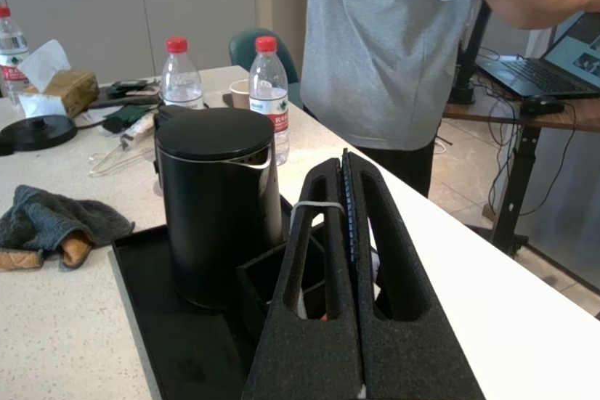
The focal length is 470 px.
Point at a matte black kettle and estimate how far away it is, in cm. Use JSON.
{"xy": [218, 202], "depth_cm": 45.1}
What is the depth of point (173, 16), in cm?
207.5
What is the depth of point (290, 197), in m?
0.72
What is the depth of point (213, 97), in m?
1.09
